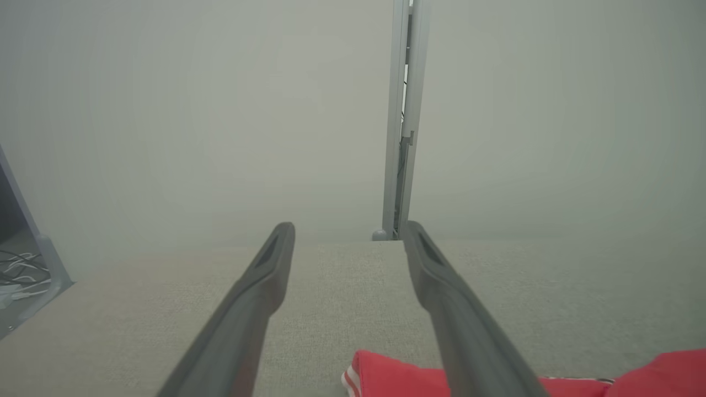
Query: Determine the distance from pixel 334,261 to pixel 119,299. In cm, please. Reply in plain English.
Result: That's roughly 26.9 cm.
Query: Does pixel 334,261 lie farther from the camera than pixel 97,50? True or false?
Result: False.
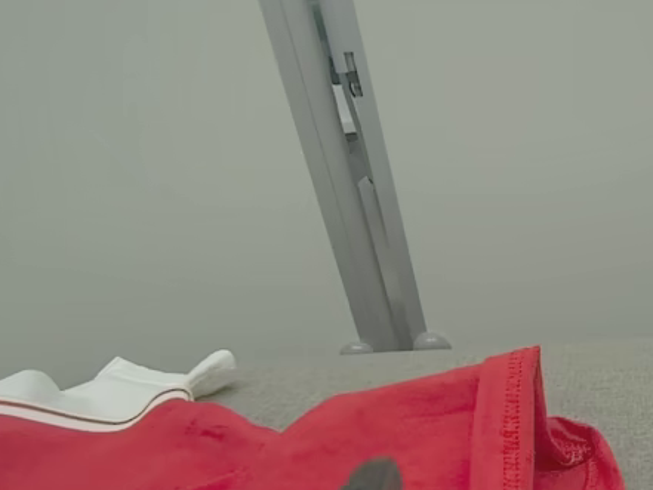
Query: Determine the distance from pixel 314,48 to pixel 89,467. In cm, please. Reply in plain English.
Result: That's roughly 43.6 cm.
Query: Does pixel 314,48 lie farther from the camera than pixel 89,467? True or false?
Result: True.
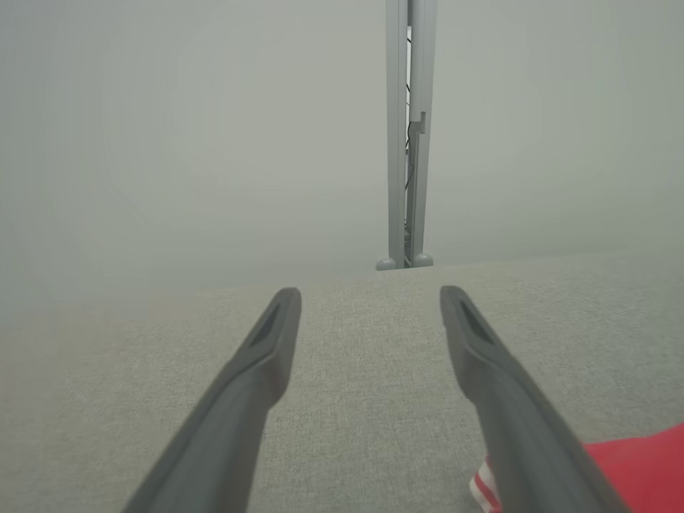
Query: Determine the distance from pixel 115,486 to pixel 114,201. In cm, please. Reply in plain English.
Result: That's roughly 55.9 cm.
Query: Does pixel 442,349 lie farther from the camera than pixel 114,201? True or false?
Result: False.
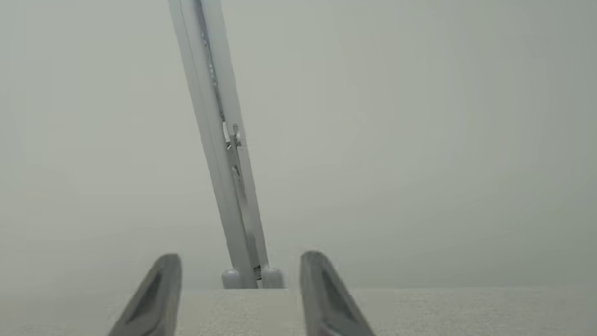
Query: Determine the distance from pixel 344,202 to pixel 5,265. In cm, please. Reply in plain English.
Result: That's roughly 81.1 cm.
Query: Does pixel 11,76 lie farther from the camera than pixel 5,265? True or false?
Result: False.
